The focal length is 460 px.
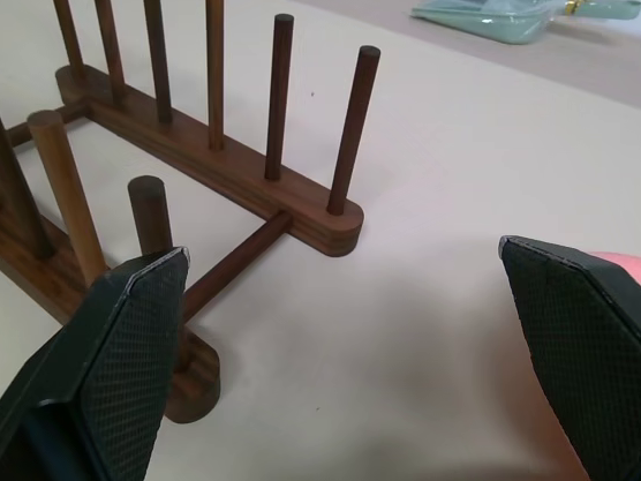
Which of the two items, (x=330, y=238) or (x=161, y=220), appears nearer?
(x=161, y=220)

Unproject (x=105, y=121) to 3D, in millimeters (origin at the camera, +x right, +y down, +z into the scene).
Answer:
(-129, -71, 265)

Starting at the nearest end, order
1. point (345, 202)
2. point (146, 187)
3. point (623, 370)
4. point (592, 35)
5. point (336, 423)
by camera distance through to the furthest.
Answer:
point (623, 370) < point (146, 187) < point (336, 423) < point (345, 202) < point (592, 35)

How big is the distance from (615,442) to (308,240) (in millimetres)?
159

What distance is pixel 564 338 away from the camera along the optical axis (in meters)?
0.082

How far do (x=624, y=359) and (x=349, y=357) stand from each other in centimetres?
11.7

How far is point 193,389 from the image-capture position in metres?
0.143

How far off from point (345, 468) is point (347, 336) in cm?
5.0

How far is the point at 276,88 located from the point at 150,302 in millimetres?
136

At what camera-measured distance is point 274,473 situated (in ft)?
0.481

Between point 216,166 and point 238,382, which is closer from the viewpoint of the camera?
point 238,382

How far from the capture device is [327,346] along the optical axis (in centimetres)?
17.9

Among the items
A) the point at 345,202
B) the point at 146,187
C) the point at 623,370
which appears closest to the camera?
the point at 623,370

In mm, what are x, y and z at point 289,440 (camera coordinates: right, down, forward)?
(-10, 67, 154)

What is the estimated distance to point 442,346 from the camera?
183 mm

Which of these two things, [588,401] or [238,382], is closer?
[588,401]

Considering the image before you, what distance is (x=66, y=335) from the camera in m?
0.064

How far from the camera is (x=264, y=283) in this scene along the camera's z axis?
200 millimetres

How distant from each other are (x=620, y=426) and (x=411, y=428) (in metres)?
0.100

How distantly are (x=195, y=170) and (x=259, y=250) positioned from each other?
7.5 cm

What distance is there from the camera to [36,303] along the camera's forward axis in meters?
0.184

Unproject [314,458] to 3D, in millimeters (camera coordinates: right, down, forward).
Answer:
(-2, 72, 151)

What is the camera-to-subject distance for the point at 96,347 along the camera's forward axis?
0.204ft
